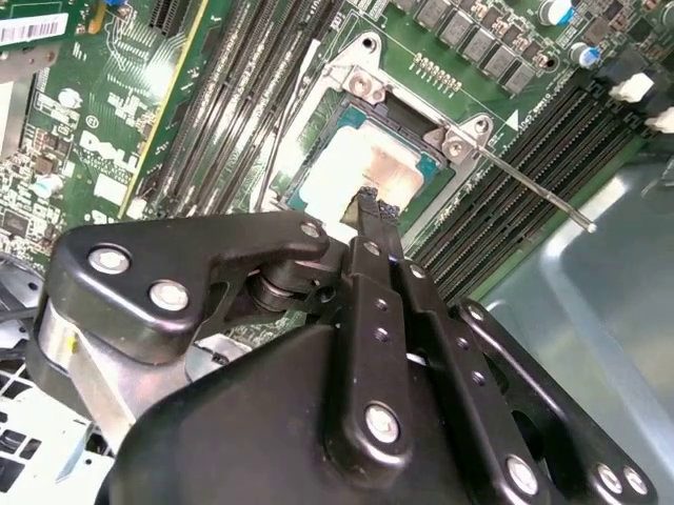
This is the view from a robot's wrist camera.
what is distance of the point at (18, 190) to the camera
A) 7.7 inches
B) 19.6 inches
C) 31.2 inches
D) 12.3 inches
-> A
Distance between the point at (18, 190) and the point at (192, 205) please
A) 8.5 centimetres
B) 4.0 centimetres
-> A
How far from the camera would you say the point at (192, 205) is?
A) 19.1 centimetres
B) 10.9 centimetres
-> A
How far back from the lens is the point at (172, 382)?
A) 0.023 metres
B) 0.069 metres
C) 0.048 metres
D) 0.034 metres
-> B
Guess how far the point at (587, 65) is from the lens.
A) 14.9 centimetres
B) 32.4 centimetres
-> A
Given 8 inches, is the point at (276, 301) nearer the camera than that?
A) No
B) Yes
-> B
